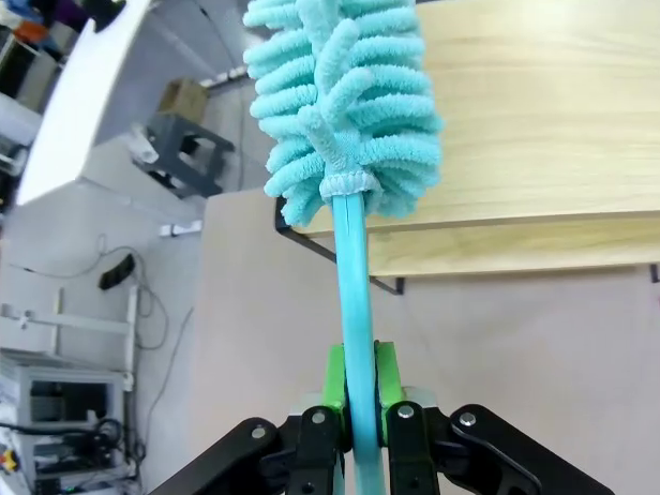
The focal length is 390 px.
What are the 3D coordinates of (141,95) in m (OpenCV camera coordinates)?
(-1.381, -1.116, 2.480)

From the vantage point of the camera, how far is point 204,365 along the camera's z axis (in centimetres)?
68.9

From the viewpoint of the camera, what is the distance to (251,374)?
2.117 ft

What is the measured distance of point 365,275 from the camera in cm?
11.9

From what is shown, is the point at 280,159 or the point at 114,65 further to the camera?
the point at 114,65

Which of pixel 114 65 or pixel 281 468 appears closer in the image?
pixel 281 468

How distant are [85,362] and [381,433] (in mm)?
2581

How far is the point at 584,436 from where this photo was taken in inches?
16.47

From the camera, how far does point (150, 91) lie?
2.45 metres

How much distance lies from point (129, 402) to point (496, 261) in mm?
2081

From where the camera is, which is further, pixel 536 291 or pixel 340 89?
pixel 536 291

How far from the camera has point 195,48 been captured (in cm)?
242.9

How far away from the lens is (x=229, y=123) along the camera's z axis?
2078mm

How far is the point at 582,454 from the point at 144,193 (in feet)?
7.93

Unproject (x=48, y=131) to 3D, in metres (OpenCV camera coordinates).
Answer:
(-1.238, -0.517, 1.340)

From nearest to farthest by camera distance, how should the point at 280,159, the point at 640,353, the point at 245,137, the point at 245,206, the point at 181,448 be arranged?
the point at 280,159 < the point at 640,353 < the point at 245,206 < the point at 181,448 < the point at 245,137

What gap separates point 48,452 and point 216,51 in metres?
2.58

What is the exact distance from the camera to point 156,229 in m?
2.08

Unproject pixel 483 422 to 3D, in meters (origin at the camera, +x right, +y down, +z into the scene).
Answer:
(0.042, 0.048, 0.093)

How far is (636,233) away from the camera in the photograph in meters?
0.32

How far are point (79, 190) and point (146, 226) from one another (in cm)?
104.2

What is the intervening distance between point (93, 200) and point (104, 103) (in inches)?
62.73

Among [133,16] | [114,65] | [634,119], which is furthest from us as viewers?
[133,16]
